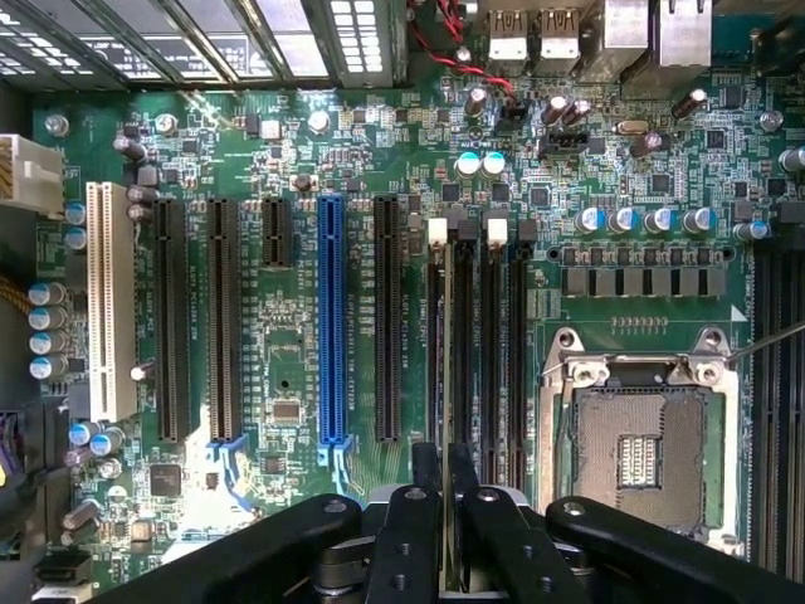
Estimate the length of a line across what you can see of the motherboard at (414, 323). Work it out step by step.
True size ≈ 26.8 cm
Endpoints: (46, 343), (752, 305)
Size in pixels = √((752 − 46)² + (343 − 305)²) = 707 px
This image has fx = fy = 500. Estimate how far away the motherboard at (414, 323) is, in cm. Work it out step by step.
Depth = focal length × true size / size in pixels = 500 × 26.8 / 707 = 19.0 cm
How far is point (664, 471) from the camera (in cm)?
18.8
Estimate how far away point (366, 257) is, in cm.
18.9
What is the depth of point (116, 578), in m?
0.193
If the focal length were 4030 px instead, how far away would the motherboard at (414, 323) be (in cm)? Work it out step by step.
Depth = focal length × true size / size in pixels = 4030 × 26.8 / 707 = 152.8 cm
